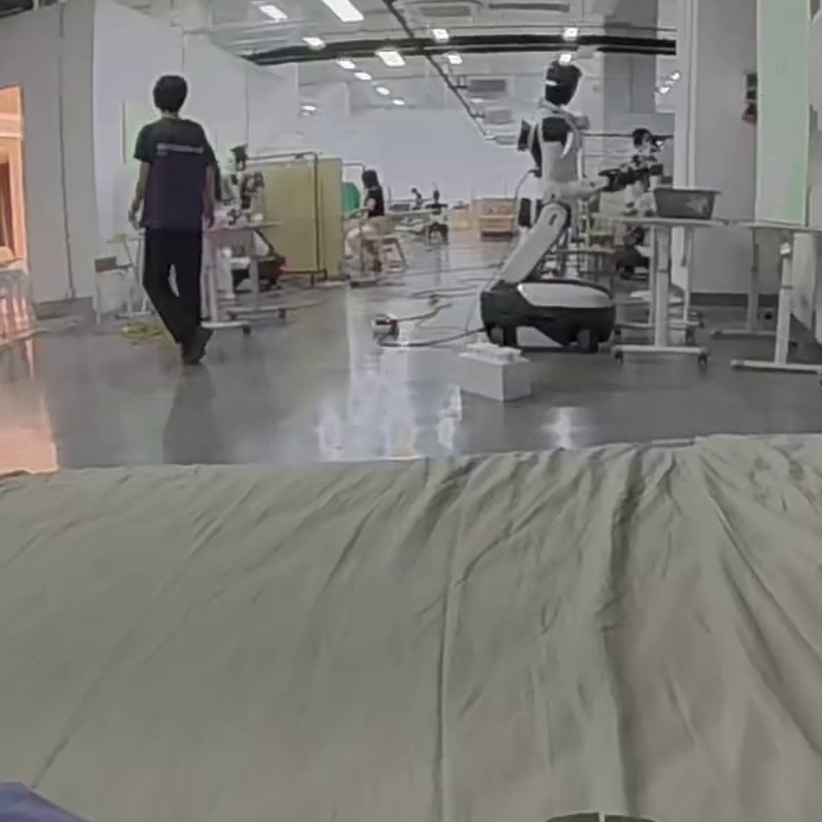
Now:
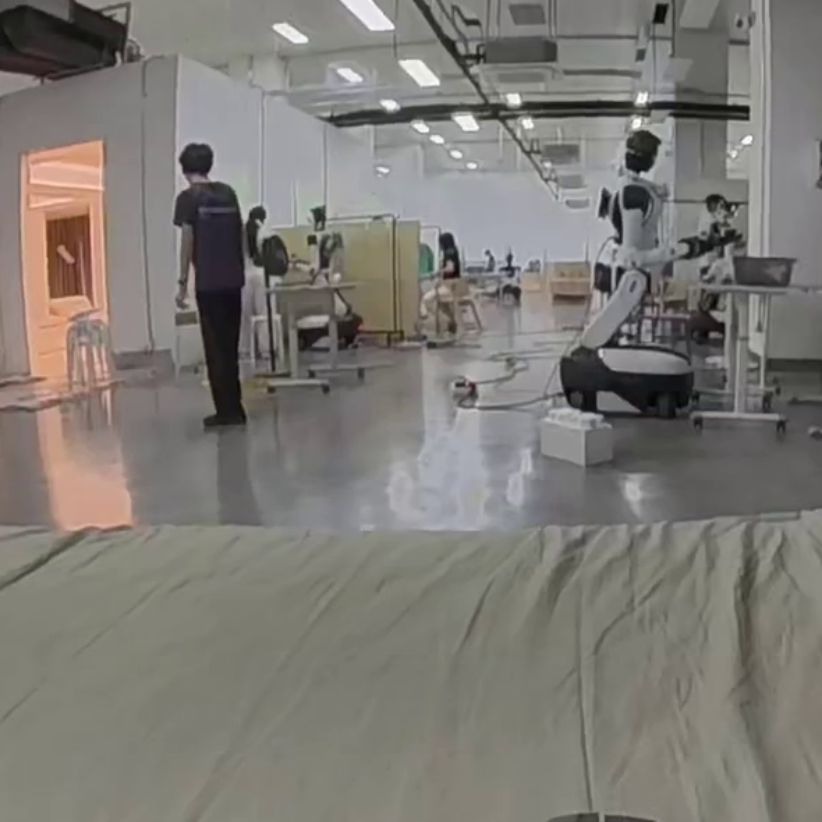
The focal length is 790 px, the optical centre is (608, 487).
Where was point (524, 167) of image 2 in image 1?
[451, 103]
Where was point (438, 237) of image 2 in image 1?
[360, 174]
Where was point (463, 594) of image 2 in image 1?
[340, 524]
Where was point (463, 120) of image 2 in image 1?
[388, 56]
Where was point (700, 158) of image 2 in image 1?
[628, 92]
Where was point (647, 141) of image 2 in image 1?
[567, 73]
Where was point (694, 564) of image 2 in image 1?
[577, 490]
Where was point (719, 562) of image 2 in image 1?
[603, 487]
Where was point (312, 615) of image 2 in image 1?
[190, 550]
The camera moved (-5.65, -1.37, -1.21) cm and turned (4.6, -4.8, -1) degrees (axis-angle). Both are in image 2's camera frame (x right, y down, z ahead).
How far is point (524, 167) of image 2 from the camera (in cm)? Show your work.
In image 1: (451, 103)
Lens distortion: too large to triangulate
Depth ~ 672.5 cm
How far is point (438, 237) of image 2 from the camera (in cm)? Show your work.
In image 1: (360, 174)
Lens distortion: too large to triangulate
Depth ~ 680.2 cm
